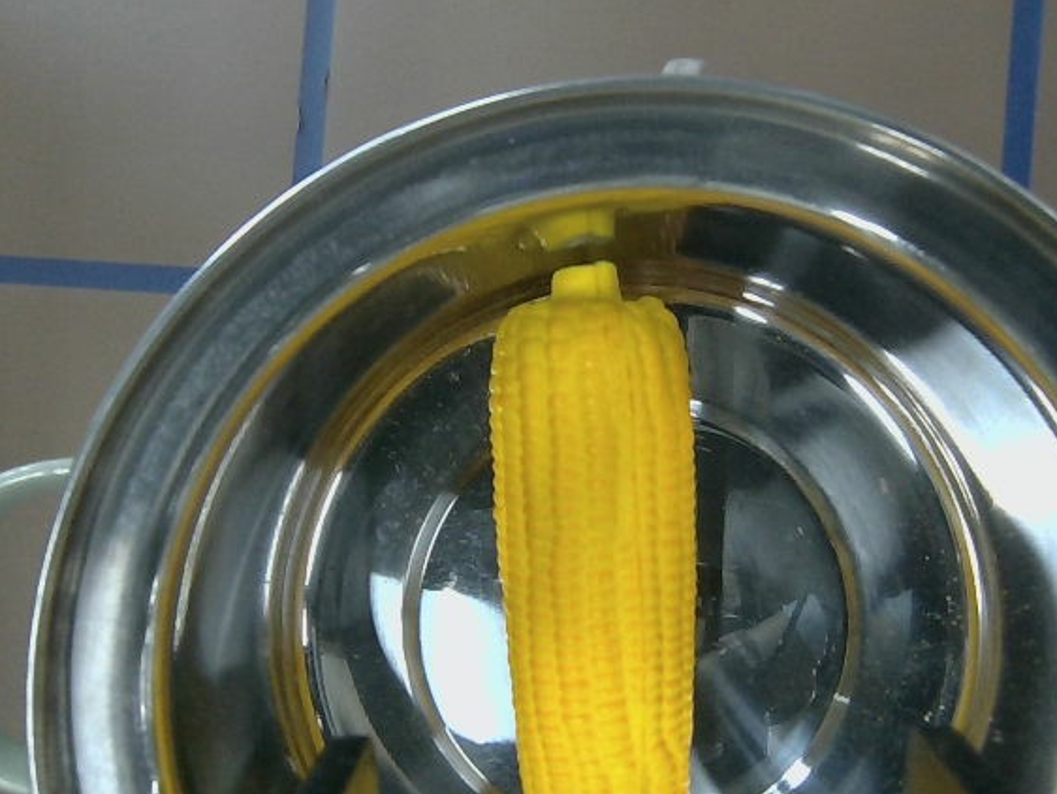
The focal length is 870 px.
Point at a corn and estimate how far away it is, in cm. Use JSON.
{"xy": [591, 364], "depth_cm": 20.3}
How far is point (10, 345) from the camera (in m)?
0.31
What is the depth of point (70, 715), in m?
0.17
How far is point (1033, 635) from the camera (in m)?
0.22
